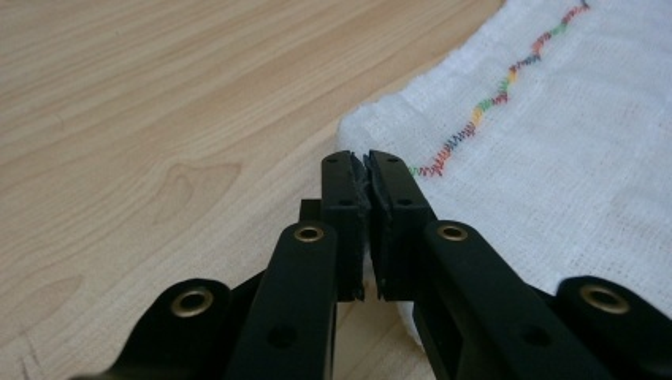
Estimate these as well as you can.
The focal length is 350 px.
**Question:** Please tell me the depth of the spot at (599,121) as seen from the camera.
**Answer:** about 15.2cm

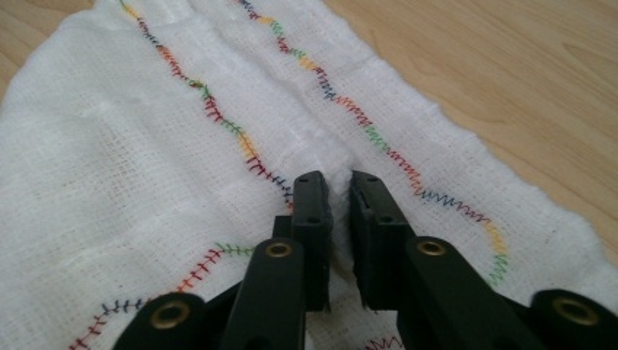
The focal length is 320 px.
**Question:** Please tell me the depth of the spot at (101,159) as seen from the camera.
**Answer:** about 8.8cm

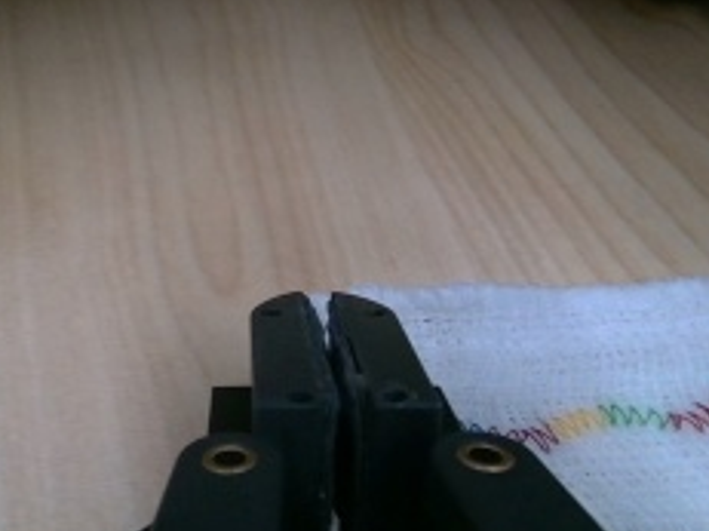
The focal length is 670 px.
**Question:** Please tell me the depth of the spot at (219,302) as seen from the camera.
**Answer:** about 12.1cm

